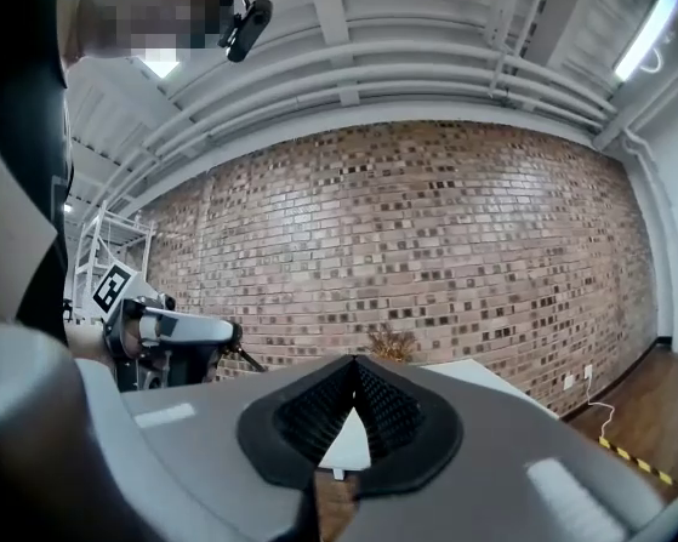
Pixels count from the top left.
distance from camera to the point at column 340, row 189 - 108.1 centimeters
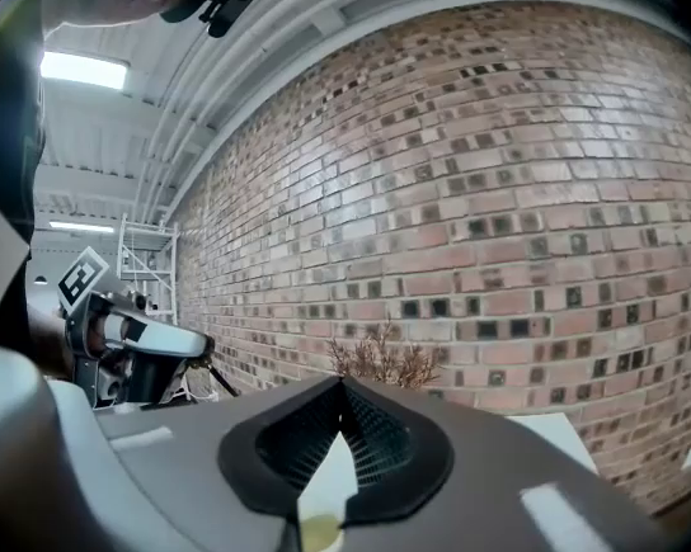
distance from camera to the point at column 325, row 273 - 62.9 centimeters
